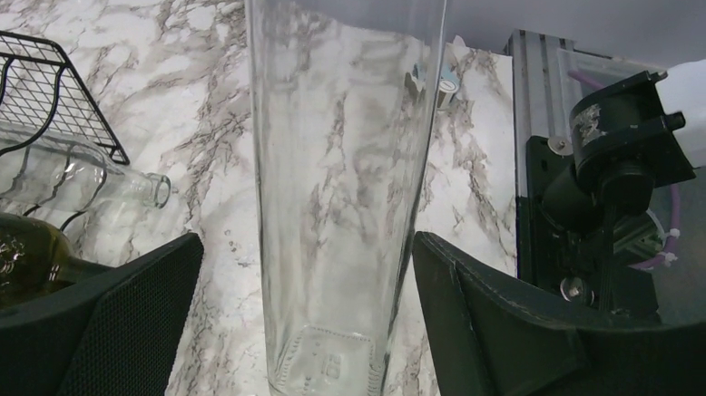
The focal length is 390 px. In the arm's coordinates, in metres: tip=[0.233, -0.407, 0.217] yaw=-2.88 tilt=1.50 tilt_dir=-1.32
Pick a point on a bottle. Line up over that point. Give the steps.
Bottle: at (12, 264)
Where the gripper would land: (298, 363)
Offset right in the image ≈ -0.197 m
Offset up in the image ≈ 0.046 m
Image right, in the arm's axes = (cos(yaw), sin(yaw)) = (cos(-2.88), sin(-2.88)) = (-0.966, -0.259)
Image up, in the arm's axes = (-sin(yaw), cos(yaw)) = (0.259, -0.966)
Move = offset right * image right + offset up * image up = -0.197 * (-0.966, -0.259) + 0.046 * (0.259, -0.966) = (0.202, 0.007) m
New position = tip + move = (0.233, -0.407) + (0.202, 0.007) = (0.435, -0.400) m
Length of the move = sqrt(0.202^2 + 0.007^2) = 0.202 m
Lined up already (within 0.02 m)? 0.202 >= 0.02, so no
